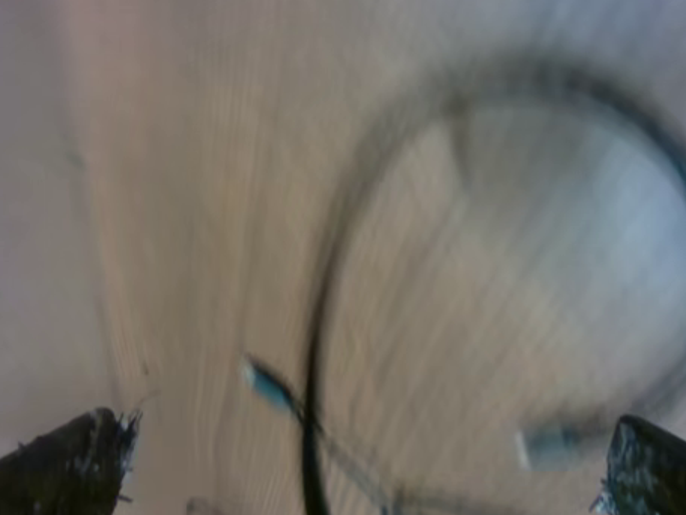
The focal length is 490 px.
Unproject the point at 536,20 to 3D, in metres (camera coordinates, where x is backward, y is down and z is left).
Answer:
(-0.133, -0.067, -0.054)

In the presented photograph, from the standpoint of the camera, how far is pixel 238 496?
1.494 ft

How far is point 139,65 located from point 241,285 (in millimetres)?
128

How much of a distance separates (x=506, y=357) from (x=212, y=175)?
171 millimetres

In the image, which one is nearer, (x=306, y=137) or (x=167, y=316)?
(x=306, y=137)

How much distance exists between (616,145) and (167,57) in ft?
0.672

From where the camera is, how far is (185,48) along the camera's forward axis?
23.0cm

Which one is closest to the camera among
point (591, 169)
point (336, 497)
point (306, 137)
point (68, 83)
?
point (591, 169)

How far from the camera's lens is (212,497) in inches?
19.86

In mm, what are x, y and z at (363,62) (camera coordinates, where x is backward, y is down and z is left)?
(-174, -70, -8)

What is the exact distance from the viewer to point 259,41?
20.0cm

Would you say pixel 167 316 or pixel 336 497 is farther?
pixel 167 316

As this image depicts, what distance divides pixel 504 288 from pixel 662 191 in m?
0.063

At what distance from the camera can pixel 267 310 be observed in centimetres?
28.6

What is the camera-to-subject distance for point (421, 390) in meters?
0.233

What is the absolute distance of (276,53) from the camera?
7.77 inches

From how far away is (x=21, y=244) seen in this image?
14.35 inches

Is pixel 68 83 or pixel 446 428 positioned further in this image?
pixel 68 83

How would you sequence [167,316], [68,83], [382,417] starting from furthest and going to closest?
1. [167,316]
2. [68,83]
3. [382,417]

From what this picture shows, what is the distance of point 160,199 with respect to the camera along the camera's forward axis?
0.999 feet

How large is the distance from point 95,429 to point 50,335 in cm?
41.1

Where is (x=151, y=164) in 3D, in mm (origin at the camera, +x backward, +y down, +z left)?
(-293, -54, 112)

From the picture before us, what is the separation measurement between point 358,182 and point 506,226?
2.51 inches
